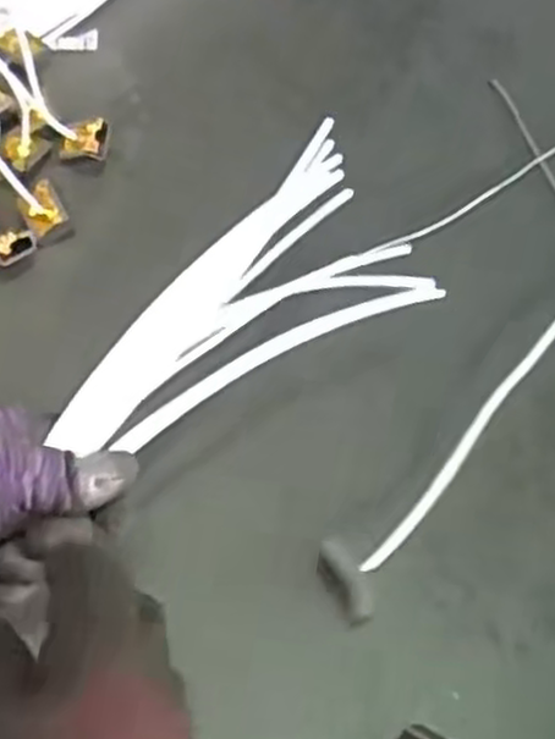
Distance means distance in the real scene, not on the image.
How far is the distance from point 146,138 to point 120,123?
2.3 cm

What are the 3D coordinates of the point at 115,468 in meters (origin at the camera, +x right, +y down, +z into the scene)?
(-0.070, 0.043, 0.414)

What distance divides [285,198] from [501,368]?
0.547ft

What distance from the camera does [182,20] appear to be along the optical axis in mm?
716

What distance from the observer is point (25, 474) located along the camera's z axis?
38.8cm

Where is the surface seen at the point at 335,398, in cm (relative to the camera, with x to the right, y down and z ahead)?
(3.2, 1.6, 51.8)

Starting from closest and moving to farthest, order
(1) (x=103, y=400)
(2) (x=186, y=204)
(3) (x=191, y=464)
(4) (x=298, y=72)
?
(1) (x=103, y=400) → (3) (x=191, y=464) → (2) (x=186, y=204) → (4) (x=298, y=72)

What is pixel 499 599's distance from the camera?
479mm

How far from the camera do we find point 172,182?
627mm

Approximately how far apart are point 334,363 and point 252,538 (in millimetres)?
108

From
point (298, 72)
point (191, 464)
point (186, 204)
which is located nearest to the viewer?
point (191, 464)

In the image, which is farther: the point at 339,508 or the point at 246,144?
the point at 246,144

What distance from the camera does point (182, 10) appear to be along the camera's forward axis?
722 mm

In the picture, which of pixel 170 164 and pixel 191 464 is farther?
pixel 170 164

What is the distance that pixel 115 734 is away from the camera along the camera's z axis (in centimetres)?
28.3

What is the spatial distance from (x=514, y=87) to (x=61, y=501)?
45.9 centimetres

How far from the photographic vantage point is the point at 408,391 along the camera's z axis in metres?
0.518

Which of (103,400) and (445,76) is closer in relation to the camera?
(103,400)

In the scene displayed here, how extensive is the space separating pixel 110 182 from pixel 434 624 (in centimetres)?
35.5

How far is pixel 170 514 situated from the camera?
1.622 ft

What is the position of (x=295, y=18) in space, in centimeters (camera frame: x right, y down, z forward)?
(1.4, -27.1, 71.1)

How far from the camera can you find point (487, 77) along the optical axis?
2.208 ft

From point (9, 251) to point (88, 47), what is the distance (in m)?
0.215
